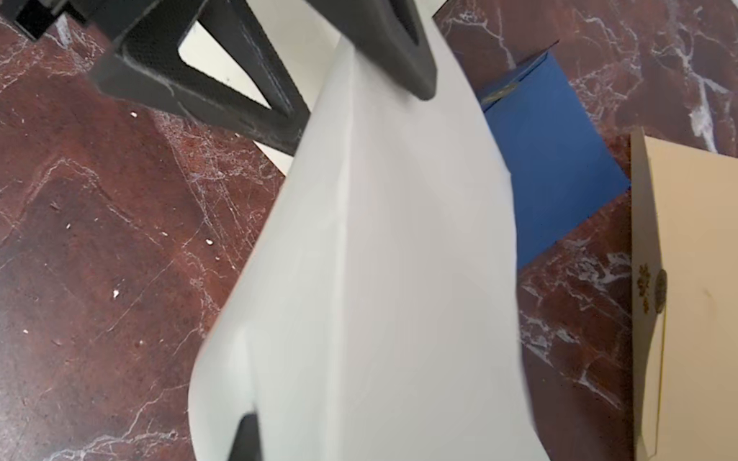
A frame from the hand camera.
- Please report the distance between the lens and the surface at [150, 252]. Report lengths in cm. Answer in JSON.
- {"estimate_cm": 26.5}
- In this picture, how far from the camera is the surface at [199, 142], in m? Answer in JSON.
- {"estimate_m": 0.279}
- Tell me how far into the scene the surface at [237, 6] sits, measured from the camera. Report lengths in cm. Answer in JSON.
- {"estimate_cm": 15.7}
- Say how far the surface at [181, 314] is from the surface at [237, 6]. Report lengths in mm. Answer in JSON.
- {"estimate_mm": 176}
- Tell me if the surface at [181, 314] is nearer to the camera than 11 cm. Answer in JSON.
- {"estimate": false}
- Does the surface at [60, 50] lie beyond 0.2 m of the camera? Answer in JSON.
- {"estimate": true}
